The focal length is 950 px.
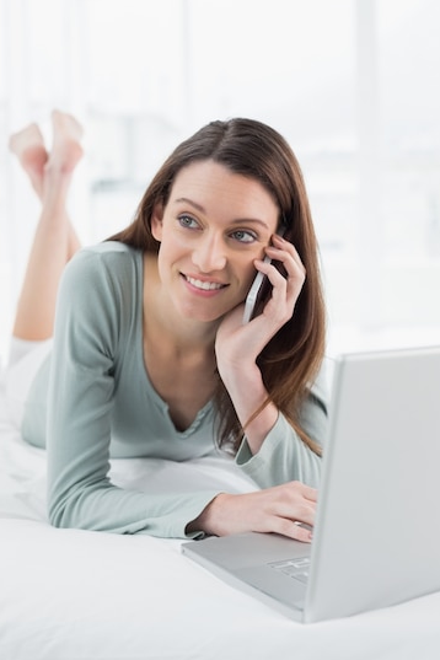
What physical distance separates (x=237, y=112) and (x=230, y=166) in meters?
6.31

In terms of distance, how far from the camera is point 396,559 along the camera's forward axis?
1.07 meters

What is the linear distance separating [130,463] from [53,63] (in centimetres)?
554

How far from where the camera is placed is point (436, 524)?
1055mm

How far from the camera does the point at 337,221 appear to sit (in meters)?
7.62

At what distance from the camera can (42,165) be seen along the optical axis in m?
3.08

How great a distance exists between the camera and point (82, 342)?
1594 mm

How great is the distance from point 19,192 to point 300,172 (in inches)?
183

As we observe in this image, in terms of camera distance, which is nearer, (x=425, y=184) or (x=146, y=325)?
(x=146, y=325)

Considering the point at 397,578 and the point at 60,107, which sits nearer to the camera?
the point at 397,578

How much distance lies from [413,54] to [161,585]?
6485mm

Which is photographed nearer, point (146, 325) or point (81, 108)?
point (146, 325)

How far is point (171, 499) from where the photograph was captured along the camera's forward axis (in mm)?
1493

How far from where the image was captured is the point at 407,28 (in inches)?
276

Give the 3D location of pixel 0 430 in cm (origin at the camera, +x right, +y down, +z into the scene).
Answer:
(-52, 24, 225)

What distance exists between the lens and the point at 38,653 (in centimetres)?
113

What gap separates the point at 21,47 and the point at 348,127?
2636 mm

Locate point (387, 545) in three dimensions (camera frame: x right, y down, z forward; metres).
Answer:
(0.18, 0.23, 1.04)

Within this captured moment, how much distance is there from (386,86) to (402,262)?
57.6 inches

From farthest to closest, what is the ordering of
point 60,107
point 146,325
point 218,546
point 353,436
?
point 60,107
point 146,325
point 218,546
point 353,436

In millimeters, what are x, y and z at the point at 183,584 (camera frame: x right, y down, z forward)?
(-46, 322, 1207)

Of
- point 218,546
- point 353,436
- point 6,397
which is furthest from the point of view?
point 6,397

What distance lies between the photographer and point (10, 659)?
44.5 inches
